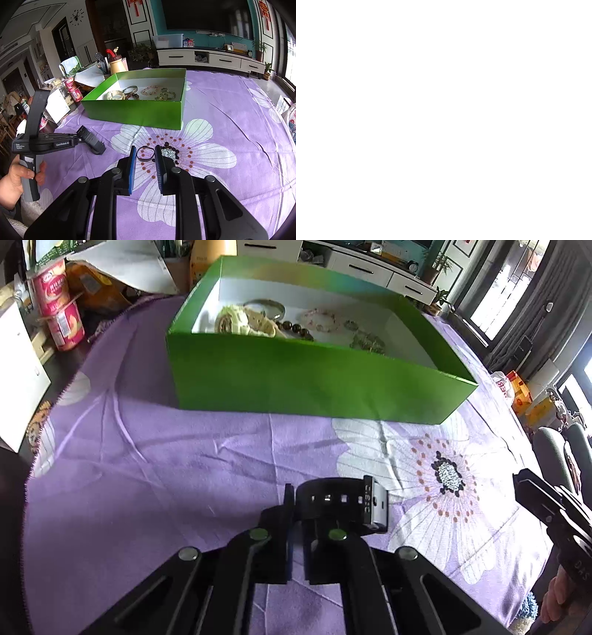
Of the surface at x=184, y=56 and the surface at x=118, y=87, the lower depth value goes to the surface at x=118, y=87.
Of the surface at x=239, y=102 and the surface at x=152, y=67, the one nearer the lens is the surface at x=239, y=102.
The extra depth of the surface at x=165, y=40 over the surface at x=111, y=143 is 4 feet.
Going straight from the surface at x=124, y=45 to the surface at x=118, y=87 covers 12 feet.
